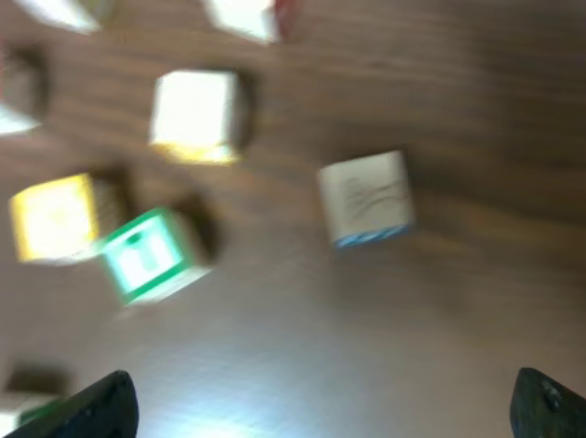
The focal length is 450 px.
Operator: If an object at the centre and the yellow block at (54, 219) were listed from right to left, would the yellow block at (54, 219) be listed after or before the centre object?
Robot: after
Operator: An instruction says 'move ___ from the yellow block at (54, 219) to reach the green-trimmed block at (152, 252)' in the camera's view. Which word would make it wrong, right or left?
Robot: left
